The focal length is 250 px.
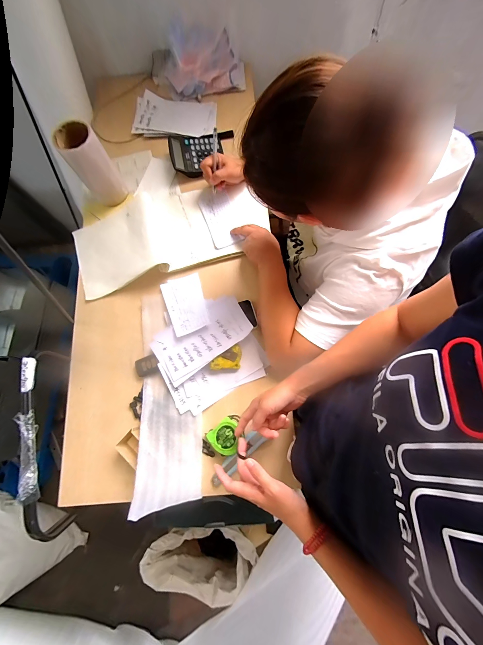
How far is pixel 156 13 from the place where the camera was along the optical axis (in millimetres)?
682

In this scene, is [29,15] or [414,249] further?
[29,15]

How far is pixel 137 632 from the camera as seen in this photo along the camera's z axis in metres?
0.991

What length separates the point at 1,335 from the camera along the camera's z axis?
3.743ft

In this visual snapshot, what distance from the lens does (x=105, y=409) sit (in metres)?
0.572

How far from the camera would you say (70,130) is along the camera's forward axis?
0.539 metres

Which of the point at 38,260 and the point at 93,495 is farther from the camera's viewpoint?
the point at 38,260

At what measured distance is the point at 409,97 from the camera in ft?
3.424

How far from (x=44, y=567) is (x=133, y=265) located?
4.268ft

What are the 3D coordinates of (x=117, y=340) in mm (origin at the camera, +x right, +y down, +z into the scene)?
(-302, 43, 615)

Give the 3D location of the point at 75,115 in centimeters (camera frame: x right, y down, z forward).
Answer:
(-47.2, -58.8, 71.8)

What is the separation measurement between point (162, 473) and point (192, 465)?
0.190ft

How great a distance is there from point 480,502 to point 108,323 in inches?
26.24

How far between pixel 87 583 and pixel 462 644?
150.6cm

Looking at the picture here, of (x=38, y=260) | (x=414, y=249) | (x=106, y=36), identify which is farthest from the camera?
(x=38, y=260)

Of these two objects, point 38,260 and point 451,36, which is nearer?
point 451,36

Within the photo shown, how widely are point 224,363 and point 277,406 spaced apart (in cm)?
18.0

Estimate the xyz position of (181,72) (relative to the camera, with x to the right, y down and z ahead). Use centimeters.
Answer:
(-17.3, -72.0, 72.8)

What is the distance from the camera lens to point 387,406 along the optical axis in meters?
0.206

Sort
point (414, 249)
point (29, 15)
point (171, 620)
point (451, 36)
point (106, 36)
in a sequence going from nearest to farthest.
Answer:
point (414, 249) < point (29, 15) < point (106, 36) < point (451, 36) < point (171, 620)

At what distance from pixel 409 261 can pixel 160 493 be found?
1.934ft

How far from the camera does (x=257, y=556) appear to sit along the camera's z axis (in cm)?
87.2

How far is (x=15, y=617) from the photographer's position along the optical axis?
0.937 m
